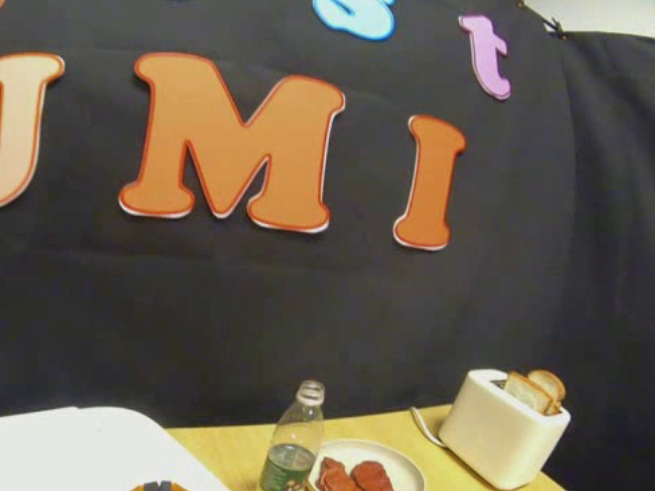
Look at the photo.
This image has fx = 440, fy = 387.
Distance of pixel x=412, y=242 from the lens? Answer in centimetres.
85.8 cm

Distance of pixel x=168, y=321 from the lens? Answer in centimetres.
64.7 cm

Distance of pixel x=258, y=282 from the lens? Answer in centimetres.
71.2 cm

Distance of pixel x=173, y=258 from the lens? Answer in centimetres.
63.7 cm

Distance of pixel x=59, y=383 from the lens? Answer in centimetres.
57.1 cm

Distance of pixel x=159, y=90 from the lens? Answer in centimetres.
58.8 cm

